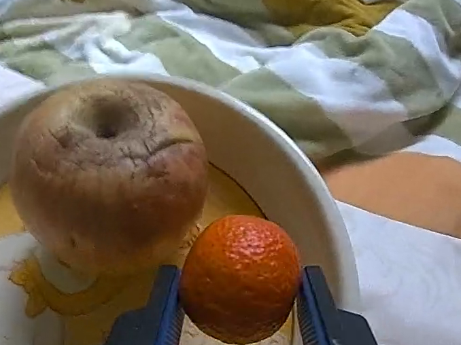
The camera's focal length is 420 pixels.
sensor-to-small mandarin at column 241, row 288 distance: 10.3 cm
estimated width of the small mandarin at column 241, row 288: 3.2 cm
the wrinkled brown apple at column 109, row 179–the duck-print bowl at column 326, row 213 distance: 7.3 cm
